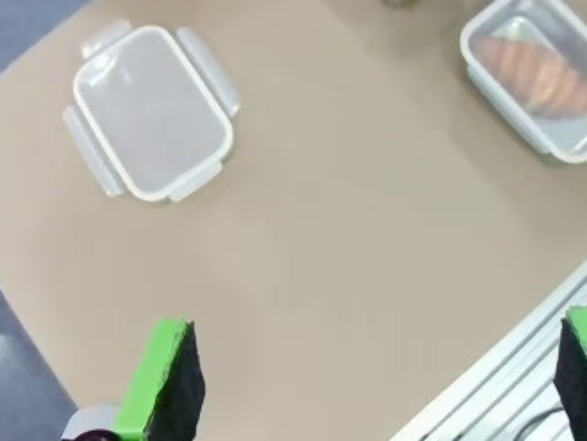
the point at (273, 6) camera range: 0.71 m
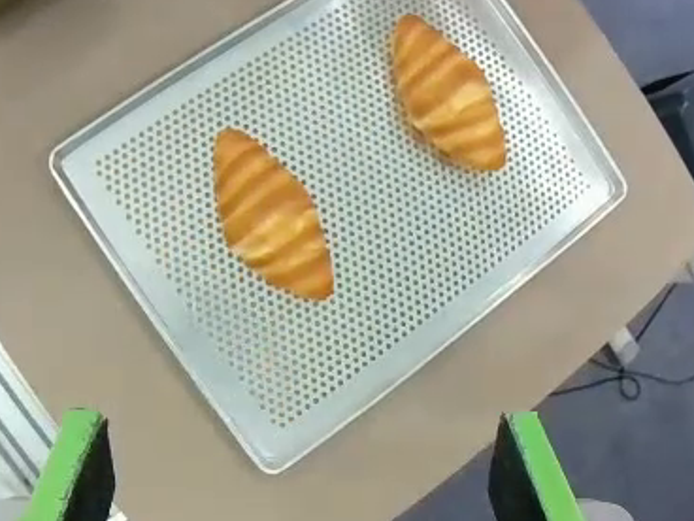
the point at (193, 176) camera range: 0.52 m
